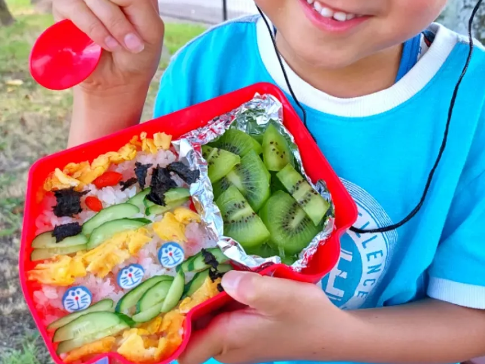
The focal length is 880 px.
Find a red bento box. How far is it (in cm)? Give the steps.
Position in the image: (177, 130)
Edge pixels: (26, 299), (317, 146)
Span in the image = sqrt((317 - 26)**2 + (299 - 146)**2) = 329 px
Physical span ~ 18.8 cm
Depth = focal length * physical span / span in the image = 880 * 18.8 / 329 = 50.3 cm
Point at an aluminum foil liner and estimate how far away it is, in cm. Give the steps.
Position in the image: (203, 186)
Edge pixels: (223, 115), (270, 264)
Span in the image = sqrt((270 - 223)**2 + (264 - 115)**2) = 156 px
Physical span ~ 9.1 cm
Depth = focal length * physical span / span in the image = 880 * 9.1 / 156 = 51.3 cm
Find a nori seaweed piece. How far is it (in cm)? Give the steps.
Position in the image: (160, 185)
Edge pixels: (157, 204), (163, 168)
Span in the image = sqrt((163 - 157)**2 + (204 - 168)**2) = 36 px
Physical span ~ 2.1 cm
Depth = focal length * physical span / span in the image = 880 * 2.1 / 36 = 51.3 cm
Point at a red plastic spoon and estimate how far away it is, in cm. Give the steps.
Position in the image: (63, 56)
Edge pixels: (32, 77), (91, 39)
Span in the image = sqrt((91 - 32)**2 + (77 - 39)**2) = 70 px
Physical span ~ 4.0 cm
Depth = focal length * physical span / span in the image = 880 * 4.0 / 70 = 50.3 cm
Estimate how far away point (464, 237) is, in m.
0.529
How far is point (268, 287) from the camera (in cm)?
45.2
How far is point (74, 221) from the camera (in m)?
0.504
